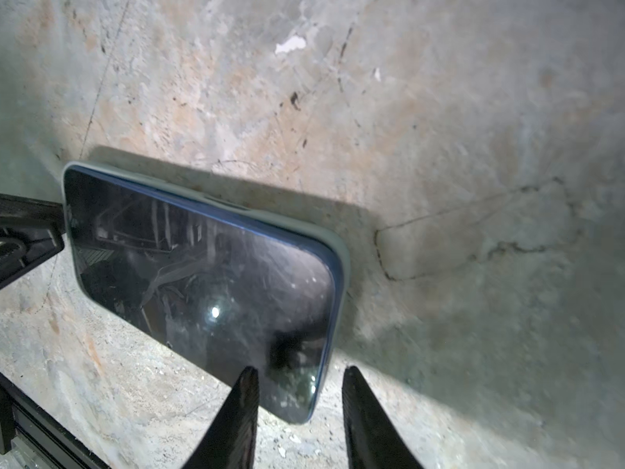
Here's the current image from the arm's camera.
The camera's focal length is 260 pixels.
### how far away is the surface at (480, 84) from the camera in this shot
(in millimetres)
77 millimetres

### distance camera the surface at (565, 98)
(in millimetres)
72 millimetres

### what is distance of the surface at (411, 144) to the camera
(in millimetres)
85 millimetres

### Let me know the depth of the surface at (71, 450). (in millimetres)
213 millimetres

### Give the depth of the surface at (504, 33) relative to the camera. (in millimetres)
72 millimetres

### what depth is the surface at (207, 382) at
(in millimetres)
141 millimetres

### How far is the surface at (14, 298) from where the picture was taken in millimetres?
195 millimetres

### Straight-line distance, the surface at (411, 144) to the surface at (565, 98) in millimetres?
37 millimetres

